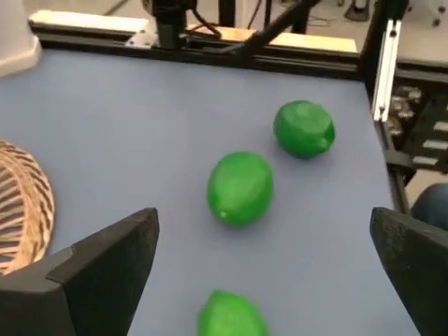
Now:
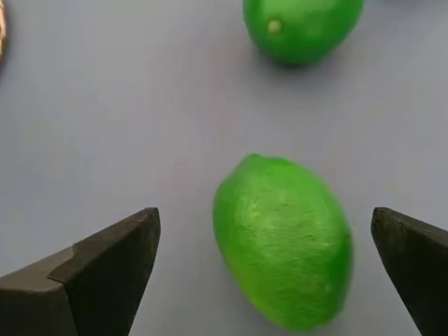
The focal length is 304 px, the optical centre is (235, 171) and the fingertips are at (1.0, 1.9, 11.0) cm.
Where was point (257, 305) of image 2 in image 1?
out of view
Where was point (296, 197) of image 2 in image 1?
[239, 316]
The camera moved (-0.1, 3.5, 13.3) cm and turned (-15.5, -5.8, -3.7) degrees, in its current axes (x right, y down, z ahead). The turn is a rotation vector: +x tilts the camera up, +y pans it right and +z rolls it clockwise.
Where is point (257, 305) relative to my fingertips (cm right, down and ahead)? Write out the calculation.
Same point in image 1: out of view, so can't triangulate
Depth ≈ 10.8 cm
Right of the camera = (x - centre x) * depth / focal length = (257 - 235) * 10.8 / 304 = 0.8 cm
Down from the camera = (y - centre y) * depth / focal length = (305 - 171) * 10.8 / 304 = 4.8 cm
From the fingertips = (right, down, depth) - fingertips = (0.8, 4.8, 10.8) - (1.0, 1.9, 11.0) = (-0.2, 2.9, -0.2) cm
Between the fingers? no
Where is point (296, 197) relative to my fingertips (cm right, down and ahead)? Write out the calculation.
Same point in image 1: (239, 316)
Lens distortion: small
With the camera's turn undone = (239, 316) rotated by (15.5, 5.8, 3.7) degrees = (262, 226)
Shift in x = 262 - 296 = -34 px
Pixels from centre = 262 - 235 = 27 px
Depth = (focal length * move right - pixels from centre * move ahead) / shift = (304 * (-0.1) - 27 * 13.3) / (-34) = (-30.4 - 359.1) / (-34) = -389.5 / (-34) = 11.5 cm
Right of the camera = (x - centre x) * depth / focal length = (296 - 235) * 11.5 / 304 = 2.3 cm
Down from the camera = (y - centre y) * depth / focal length = (197 - 171) * 11.5 / 304 = 1.0 cm
From the fingertips = (right, down, depth) - fingertips = (2.3, 1.0, 11.5) - (1.0, 1.9, 11.0) = (1.3, -0.9, 0.5) cm
Between the fingers? maybe
